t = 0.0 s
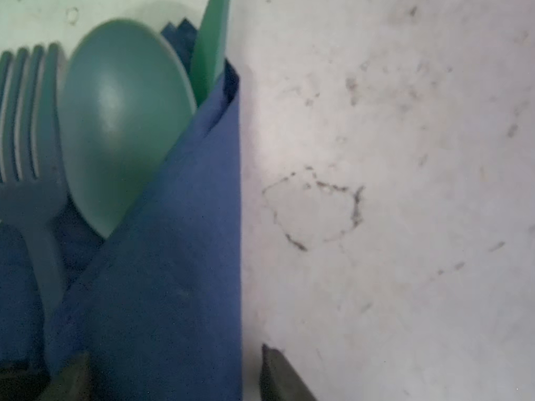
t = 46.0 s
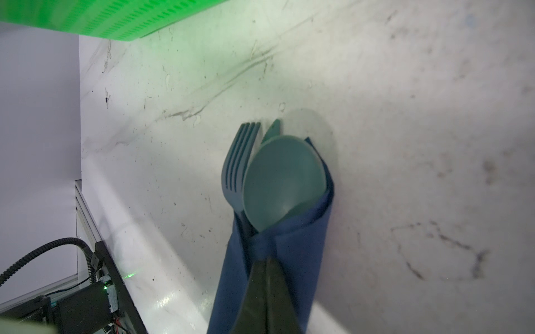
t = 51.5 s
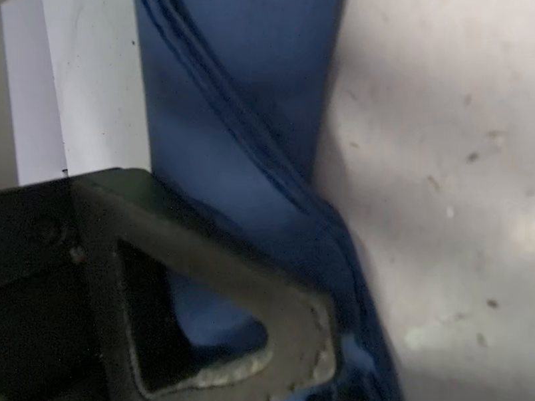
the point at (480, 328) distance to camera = 6.4 cm
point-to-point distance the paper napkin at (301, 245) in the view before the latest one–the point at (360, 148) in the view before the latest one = 4.7 cm
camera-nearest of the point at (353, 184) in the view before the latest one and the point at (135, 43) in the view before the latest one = The point at (353, 184) in the view before the latest one
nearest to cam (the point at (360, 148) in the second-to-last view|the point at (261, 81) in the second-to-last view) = The point at (360, 148) in the second-to-last view
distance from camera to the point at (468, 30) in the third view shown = 5.3 cm
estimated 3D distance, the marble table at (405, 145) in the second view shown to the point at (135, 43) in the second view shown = 25.9 cm
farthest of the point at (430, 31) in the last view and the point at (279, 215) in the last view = The point at (279, 215) in the last view
